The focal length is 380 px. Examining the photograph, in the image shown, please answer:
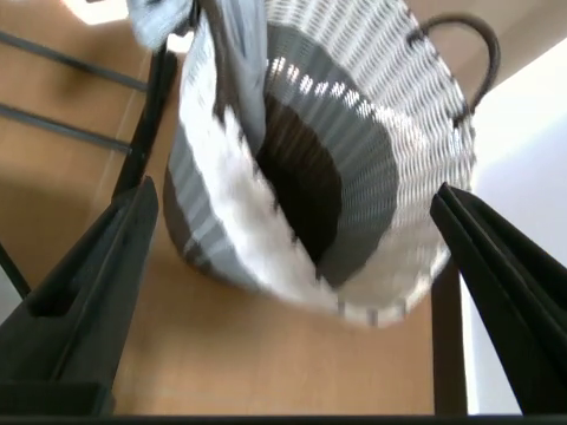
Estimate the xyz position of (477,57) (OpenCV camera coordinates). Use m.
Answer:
(0.443, -0.355, 0.886)

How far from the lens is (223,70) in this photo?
344mm

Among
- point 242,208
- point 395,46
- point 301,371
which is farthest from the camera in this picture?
point 301,371

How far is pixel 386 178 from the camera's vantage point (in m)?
0.602

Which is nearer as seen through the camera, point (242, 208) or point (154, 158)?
point (242, 208)

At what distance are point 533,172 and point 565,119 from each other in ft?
0.378

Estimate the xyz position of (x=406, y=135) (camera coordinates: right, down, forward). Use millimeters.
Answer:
(179, -113, 566)

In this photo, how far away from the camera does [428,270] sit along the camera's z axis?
0.412 m

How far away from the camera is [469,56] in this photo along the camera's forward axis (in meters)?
0.900

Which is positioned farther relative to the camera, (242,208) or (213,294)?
(213,294)

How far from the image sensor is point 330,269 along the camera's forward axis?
617 millimetres

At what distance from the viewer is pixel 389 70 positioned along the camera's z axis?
1.871ft

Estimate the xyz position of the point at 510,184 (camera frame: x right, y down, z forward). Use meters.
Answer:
(0.493, -0.060, 0.848)

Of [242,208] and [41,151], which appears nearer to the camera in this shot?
[242,208]

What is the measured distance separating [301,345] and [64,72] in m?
0.731

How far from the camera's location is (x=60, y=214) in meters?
0.678

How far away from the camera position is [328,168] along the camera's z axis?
2.471 feet

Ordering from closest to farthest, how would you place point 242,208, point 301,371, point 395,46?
point 242,208 → point 395,46 → point 301,371

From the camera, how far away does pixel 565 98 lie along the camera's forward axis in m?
0.785

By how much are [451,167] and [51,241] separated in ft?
2.149

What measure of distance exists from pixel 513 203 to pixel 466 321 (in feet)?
0.909

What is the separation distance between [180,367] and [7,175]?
1.508 ft

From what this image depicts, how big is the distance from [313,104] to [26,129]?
536 millimetres
